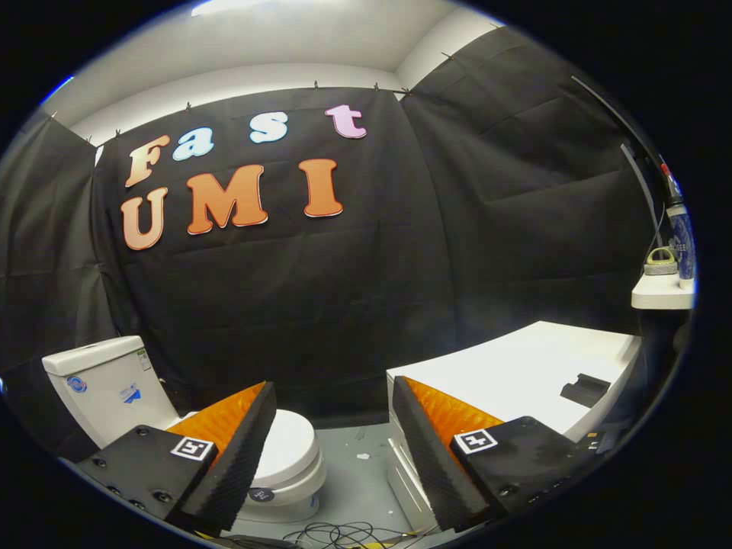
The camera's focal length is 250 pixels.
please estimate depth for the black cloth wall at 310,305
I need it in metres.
roughly 1.182 metres
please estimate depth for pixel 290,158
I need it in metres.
roughly 1.094 metres
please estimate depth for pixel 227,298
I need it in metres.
roughly 1.079 metres
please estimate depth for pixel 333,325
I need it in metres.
roughly 1.217 metres
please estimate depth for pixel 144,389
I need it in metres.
roughly 0.435 metres
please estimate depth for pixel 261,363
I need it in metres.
roughly 1.147 metres
